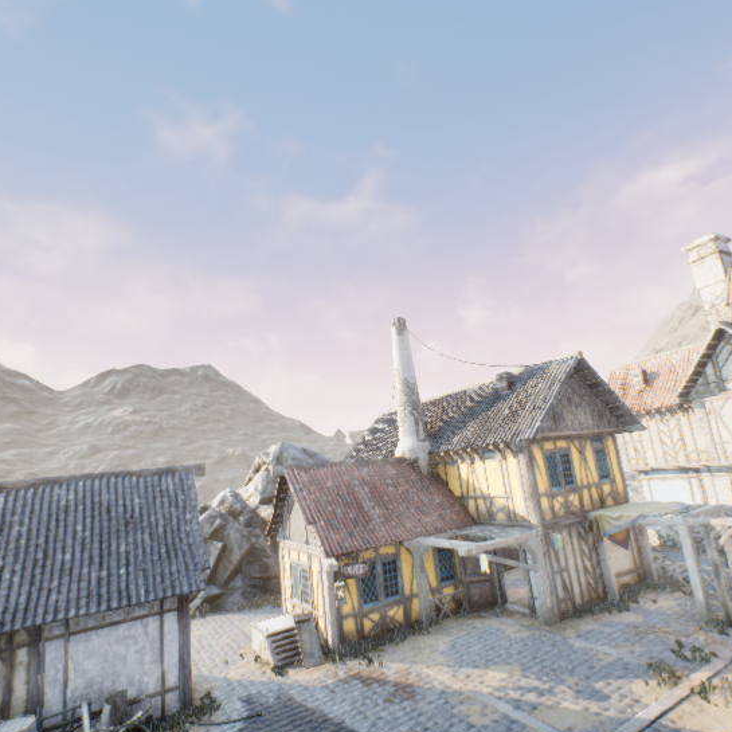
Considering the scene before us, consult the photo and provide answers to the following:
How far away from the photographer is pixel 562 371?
1622cm

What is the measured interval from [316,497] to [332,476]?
137cm

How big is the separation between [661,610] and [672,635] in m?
2.17

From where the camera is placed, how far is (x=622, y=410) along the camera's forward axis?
17.4 m

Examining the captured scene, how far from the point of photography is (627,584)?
15939 mm

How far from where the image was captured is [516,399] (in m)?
16.7

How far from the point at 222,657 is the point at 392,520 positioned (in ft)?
23.1

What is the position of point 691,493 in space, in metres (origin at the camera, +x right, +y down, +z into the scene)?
(16.08, 6.43, 21.36)

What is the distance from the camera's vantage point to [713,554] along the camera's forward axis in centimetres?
1251

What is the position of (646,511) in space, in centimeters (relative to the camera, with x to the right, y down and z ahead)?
(935, 491, 1433)

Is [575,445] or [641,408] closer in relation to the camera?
[575,445]

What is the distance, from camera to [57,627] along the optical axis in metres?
9.35

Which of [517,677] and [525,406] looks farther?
[525,406]

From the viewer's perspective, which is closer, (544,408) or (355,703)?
(355,703)

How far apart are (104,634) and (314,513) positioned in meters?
6.39

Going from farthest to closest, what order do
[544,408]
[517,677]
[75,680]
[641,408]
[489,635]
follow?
[641,408]
[544,408]
[489,635]
[517,677]
[75,680]

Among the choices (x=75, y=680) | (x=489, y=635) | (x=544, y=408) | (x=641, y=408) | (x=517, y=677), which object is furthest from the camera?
(x=641, y=408)

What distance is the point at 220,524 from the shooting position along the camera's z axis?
20.9 m

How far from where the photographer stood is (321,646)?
1309 centimetres

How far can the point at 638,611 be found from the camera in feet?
45.5

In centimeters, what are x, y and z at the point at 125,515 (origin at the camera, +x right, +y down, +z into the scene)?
(-642, 403, 1117)

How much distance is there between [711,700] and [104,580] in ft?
44.1

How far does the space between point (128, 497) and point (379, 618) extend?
341 inches
